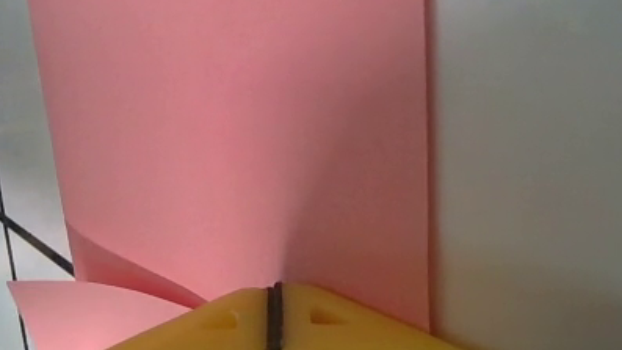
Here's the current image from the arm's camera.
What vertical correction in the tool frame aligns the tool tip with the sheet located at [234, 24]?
up: 41 mm
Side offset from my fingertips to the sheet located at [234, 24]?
left: 6 mm
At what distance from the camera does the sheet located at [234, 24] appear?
about 91 mm
